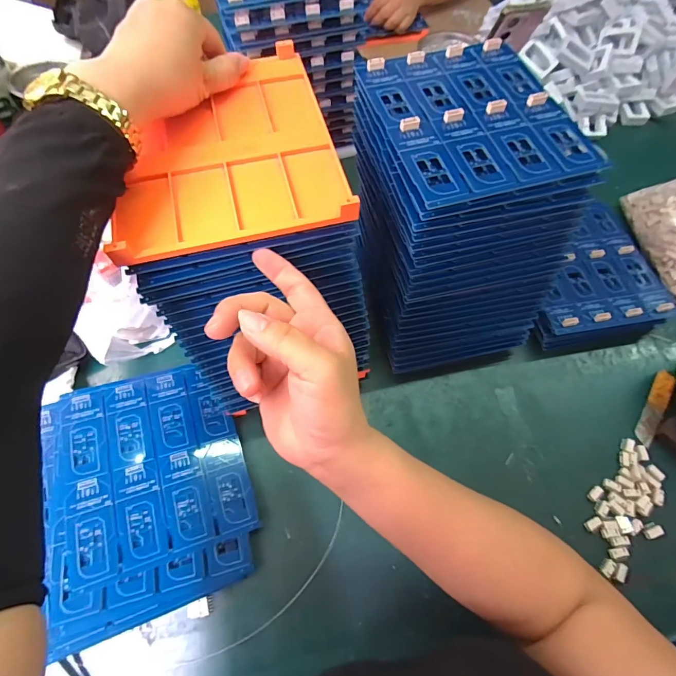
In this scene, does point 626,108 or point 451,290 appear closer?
point 451,290

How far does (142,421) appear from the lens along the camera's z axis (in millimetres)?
413

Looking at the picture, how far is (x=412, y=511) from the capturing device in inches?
9.58

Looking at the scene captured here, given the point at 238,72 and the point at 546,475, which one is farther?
the point at 546,475

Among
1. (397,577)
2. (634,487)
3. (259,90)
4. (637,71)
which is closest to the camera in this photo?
(259,90)

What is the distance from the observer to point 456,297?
391 mm

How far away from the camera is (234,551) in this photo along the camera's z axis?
37.1 centimetres

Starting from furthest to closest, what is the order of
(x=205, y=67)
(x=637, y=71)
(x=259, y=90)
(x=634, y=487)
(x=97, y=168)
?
(x=637, y=71), (x=634, y=487), (x=259, y=90), (x=205, y=67), (x=97, y=168)

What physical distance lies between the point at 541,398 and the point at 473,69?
358 millimetres

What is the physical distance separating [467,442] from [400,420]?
0.075 m

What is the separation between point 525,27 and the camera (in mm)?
605

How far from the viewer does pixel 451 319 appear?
41.4 cm

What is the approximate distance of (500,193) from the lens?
318mm

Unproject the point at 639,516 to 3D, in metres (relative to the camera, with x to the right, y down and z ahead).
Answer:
(0.305, 0.181, 0.397)

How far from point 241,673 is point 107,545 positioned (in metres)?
0.162

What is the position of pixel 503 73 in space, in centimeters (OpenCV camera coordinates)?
(15.9, -25.4, 37.6)

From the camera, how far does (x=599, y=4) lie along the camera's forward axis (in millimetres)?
695

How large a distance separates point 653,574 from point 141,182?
562mm

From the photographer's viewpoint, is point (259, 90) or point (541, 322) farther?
point (541, 322)

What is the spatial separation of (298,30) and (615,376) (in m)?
0.569

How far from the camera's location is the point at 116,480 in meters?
0.379

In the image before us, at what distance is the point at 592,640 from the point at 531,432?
8.85 inches

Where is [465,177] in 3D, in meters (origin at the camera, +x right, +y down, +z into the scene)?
(0.102, -0.129, 0.314)
